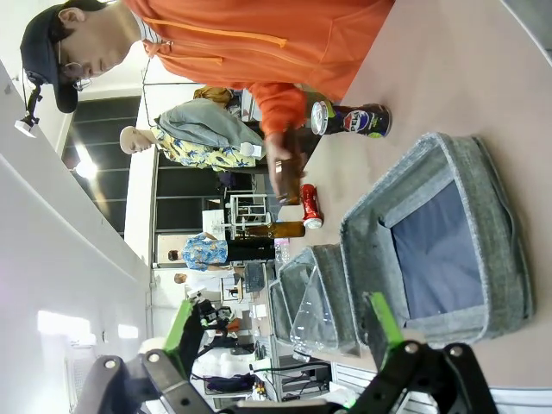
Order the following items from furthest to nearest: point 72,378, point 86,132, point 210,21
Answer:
point 86,132 → point 72,378 → point 210,21

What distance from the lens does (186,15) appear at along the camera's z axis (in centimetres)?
44.6

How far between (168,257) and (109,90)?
10.411 feet

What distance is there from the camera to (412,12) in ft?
1.265

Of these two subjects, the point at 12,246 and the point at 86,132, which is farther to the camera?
the point at 86,132

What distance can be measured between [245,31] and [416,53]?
29.5 centimetres

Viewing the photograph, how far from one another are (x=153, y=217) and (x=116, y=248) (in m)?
1.257

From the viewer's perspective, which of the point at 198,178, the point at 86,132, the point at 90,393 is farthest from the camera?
the point at 198,178

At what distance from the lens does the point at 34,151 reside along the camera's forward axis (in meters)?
2.230

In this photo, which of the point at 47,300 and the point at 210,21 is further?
the point at 47,300

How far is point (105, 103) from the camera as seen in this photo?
4767mm

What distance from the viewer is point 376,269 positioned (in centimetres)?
51.3

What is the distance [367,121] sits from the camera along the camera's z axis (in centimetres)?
49.3

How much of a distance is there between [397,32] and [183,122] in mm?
1343

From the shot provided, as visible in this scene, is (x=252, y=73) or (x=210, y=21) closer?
(x=210, y=21)

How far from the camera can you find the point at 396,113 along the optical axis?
1.566 ft

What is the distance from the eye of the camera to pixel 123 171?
4.883 meters

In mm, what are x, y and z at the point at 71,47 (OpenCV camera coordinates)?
(-385, -311, 430)

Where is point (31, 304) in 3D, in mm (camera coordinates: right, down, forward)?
(-2112, 777, 1996)

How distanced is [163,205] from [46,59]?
17.488 feet

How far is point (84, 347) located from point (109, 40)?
131.99 inches

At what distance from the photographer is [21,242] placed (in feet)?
6.564

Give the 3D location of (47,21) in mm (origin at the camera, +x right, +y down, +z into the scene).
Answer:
(-406, -341, 363)
